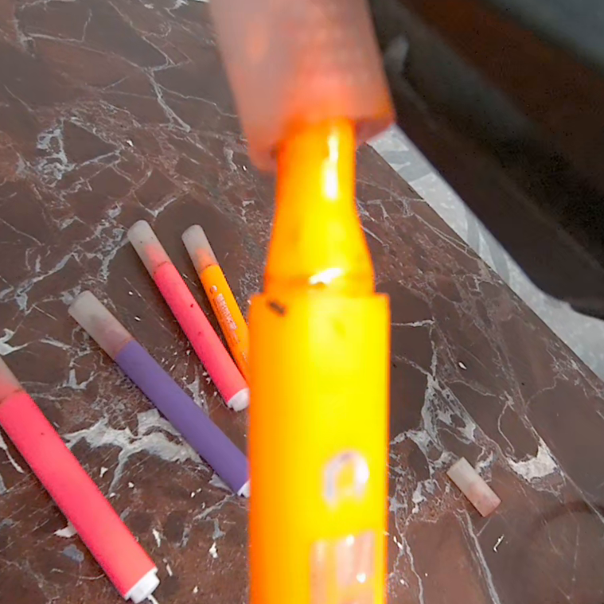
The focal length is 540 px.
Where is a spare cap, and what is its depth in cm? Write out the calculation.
Pixel: (473, 486)
Opposite edges: (454, 464), (493, 510)
Span in the image = sqrt((493 - 454)^2 + (510 - 464)^2) = 60 px
True span: about 3.8 cm
Depth = focal length * true span / span in the image = 540 * 3.8 / 60 = 34.2 cm
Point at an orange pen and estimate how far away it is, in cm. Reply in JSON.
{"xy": [317, 438], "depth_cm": 5.2}
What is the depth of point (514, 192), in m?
0.07
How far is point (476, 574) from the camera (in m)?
0.32
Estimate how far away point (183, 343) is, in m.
0.32
